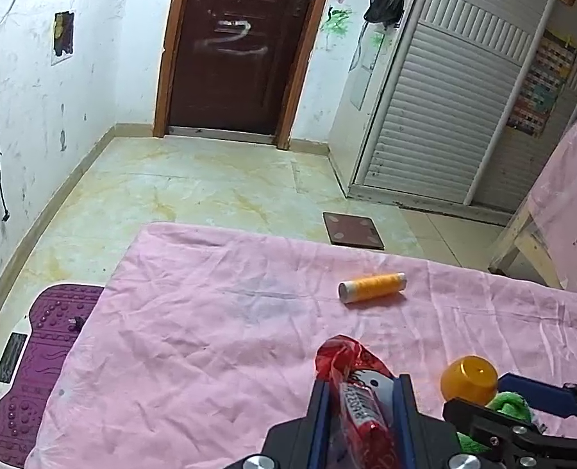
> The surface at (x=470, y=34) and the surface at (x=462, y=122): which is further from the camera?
The surface at (x=462, y=122).
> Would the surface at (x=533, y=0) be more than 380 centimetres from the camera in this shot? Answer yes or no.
No.
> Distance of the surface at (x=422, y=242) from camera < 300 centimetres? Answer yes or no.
Yes.
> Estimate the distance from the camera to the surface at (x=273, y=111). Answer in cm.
254 centimetres from the camera.
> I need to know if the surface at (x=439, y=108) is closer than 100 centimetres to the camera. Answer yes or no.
No.
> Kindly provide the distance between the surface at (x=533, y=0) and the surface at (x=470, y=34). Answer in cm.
Around 45 centimetres.
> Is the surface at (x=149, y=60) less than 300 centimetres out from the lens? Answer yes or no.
Yes.
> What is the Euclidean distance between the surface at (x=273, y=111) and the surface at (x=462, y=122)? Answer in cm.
~121 centimetres
